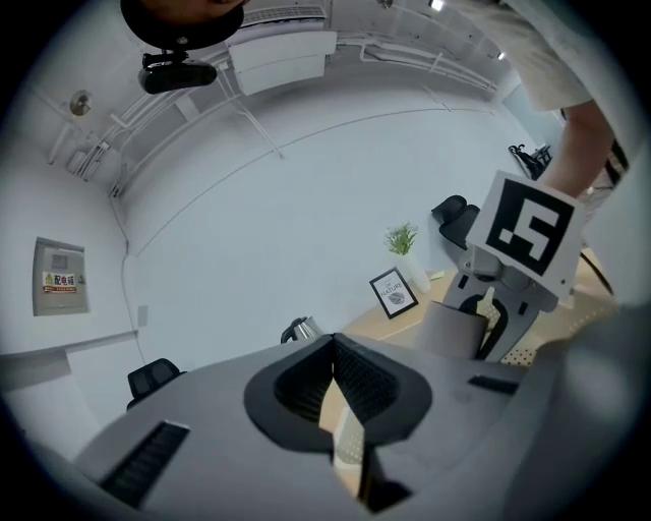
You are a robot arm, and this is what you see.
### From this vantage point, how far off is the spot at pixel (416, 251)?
0.98 meters, roughly.

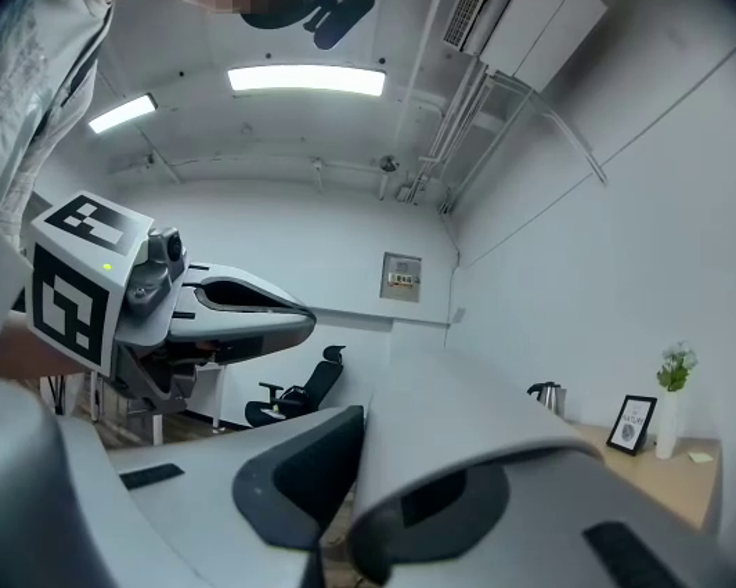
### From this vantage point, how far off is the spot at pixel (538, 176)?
1.18 meters, roughly.

